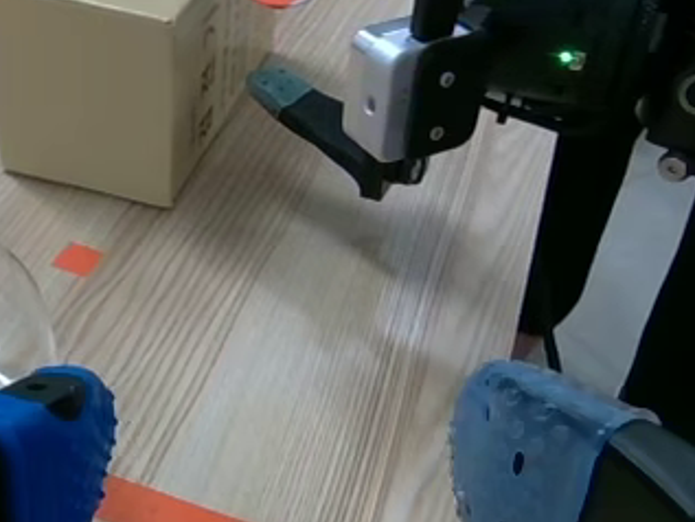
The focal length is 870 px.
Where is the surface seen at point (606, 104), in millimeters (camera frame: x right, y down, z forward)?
(95, -57, 349)

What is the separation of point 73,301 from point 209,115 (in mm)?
134

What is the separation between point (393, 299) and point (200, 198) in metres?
0.115

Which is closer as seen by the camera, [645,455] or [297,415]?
[645,455]

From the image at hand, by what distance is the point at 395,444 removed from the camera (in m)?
0.354

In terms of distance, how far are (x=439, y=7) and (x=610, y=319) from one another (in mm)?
1349

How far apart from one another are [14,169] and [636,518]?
1.337ft

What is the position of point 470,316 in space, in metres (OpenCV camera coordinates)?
(0.056, 0.027, 0.416)

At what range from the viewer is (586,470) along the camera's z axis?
10.9 cm

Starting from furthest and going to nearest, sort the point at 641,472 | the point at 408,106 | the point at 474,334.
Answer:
the point at 474,334 > the point at 408,106 > the point at 641,472

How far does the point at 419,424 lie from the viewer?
0.364 m

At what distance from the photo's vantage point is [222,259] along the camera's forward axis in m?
0.420

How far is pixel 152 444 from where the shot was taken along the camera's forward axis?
0.334 metres

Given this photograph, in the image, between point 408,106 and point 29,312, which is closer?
point 29,312

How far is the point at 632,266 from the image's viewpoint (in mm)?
1683

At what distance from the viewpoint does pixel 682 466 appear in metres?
0.102

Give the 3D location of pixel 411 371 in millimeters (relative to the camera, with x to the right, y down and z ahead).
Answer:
(27, 49, 386)

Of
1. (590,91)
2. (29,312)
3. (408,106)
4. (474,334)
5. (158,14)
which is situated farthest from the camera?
(474,334)

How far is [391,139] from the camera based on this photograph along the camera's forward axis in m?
0.317

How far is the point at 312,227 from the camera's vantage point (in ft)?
1.468

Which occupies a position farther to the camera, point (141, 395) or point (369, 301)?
point (369, 301)

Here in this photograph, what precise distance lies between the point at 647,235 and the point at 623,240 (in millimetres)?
52

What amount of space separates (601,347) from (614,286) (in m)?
0.163
